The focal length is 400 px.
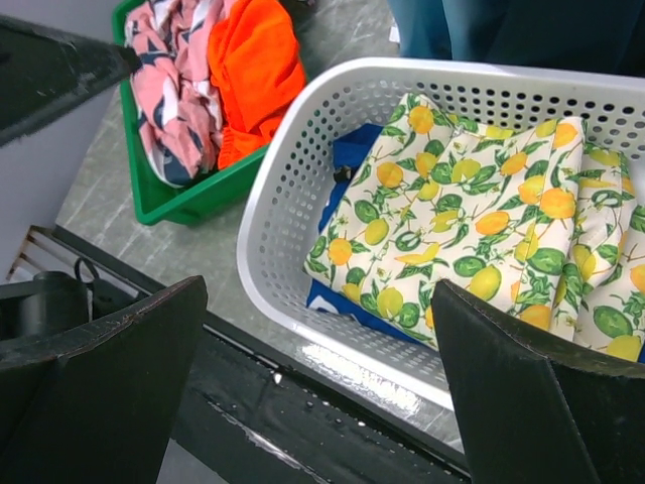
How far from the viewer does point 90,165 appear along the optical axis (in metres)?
0.619

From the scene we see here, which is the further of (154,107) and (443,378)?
(154,107)

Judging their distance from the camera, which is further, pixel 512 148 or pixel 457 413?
pixel 512 148

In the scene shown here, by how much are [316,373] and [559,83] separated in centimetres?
31.7

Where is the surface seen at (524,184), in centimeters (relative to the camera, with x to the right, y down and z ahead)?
(13.5, -3.9, 27.4)

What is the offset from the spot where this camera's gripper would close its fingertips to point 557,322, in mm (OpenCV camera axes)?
(141, 31, 85)

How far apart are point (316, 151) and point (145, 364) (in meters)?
0.314

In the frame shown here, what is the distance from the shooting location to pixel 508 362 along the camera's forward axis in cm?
8.5

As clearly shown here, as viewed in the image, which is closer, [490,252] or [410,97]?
[490,252]

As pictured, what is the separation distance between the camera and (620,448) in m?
0.056

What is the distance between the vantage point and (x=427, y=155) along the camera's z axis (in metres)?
0.334

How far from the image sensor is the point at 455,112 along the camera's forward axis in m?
0.348

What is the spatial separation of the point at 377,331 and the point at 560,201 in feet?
0.584

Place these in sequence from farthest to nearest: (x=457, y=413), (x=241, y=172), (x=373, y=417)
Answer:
(x=241, y=172)
(x=373, y=417)
(x=457, y=413)

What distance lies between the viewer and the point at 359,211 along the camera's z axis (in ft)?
1.084

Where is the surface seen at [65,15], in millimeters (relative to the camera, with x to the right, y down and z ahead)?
(-393, -332, 579)

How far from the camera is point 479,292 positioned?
254 mm

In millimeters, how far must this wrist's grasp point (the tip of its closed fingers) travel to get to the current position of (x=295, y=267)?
253

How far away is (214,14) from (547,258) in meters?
0.424

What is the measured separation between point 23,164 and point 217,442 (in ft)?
1.679

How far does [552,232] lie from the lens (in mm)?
246

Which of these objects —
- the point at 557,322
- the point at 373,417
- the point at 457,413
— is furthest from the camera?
the point at 373,417

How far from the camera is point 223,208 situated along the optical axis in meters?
0.484

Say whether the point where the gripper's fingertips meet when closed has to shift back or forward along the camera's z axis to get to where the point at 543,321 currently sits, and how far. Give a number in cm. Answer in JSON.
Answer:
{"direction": "forward", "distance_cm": 8.4}

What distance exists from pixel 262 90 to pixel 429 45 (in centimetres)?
16.3

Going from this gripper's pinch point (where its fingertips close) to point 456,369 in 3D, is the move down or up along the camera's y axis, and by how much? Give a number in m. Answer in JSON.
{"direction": "down", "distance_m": 0.021}

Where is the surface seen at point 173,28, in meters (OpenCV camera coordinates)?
(-0.202, -0.272, 0.503)
